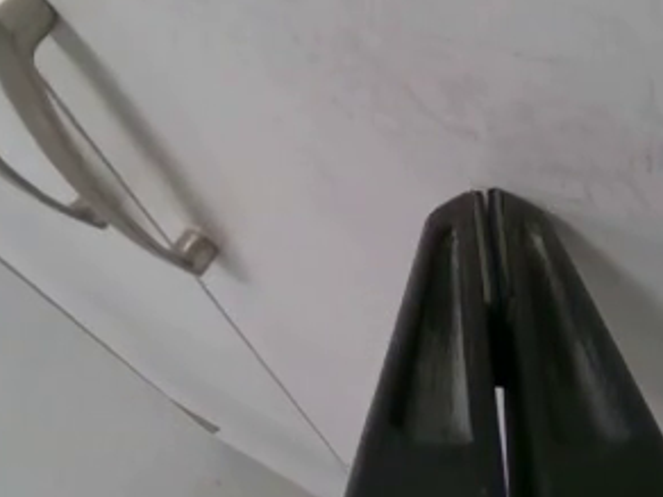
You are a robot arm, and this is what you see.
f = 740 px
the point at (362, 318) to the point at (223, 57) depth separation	0.084 metres
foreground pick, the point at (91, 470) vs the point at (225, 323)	The point at (225, 323)
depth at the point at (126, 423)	1.019 metres
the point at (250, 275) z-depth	0.262 metres
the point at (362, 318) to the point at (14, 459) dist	0.944 metres
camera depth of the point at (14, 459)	1.041 metres
